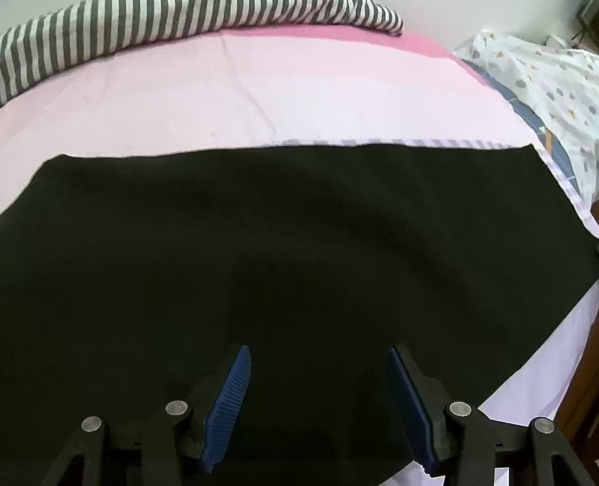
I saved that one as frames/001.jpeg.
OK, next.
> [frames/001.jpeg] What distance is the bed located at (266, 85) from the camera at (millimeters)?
265
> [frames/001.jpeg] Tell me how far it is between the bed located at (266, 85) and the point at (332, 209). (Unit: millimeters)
161
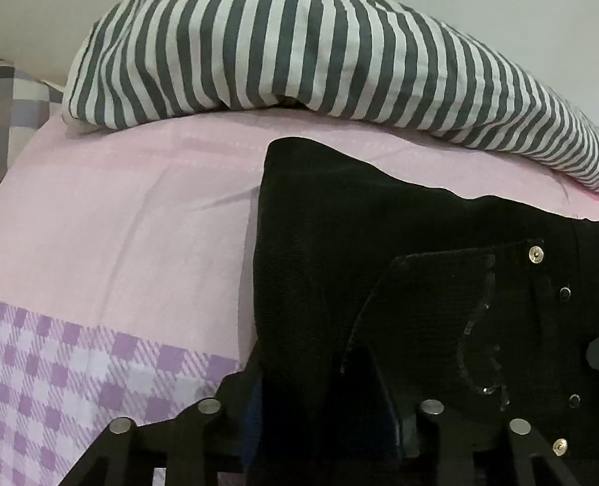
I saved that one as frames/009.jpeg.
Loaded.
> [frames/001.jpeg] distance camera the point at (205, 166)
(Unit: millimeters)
190
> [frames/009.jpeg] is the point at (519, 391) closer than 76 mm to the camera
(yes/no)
No.
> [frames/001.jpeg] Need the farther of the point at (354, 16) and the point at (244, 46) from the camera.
point at (354, 16)
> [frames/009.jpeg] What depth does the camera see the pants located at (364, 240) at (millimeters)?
122
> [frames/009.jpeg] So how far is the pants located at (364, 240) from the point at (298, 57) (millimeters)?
134
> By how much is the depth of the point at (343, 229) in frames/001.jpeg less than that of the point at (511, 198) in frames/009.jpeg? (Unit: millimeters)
39
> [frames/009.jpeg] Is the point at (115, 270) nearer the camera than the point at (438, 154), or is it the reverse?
point at (115, 270)
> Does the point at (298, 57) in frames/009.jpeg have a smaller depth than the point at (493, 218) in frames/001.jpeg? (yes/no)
Yes.
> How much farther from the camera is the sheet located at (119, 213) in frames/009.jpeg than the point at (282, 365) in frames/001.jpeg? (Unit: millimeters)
37
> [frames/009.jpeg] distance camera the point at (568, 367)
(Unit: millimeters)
104
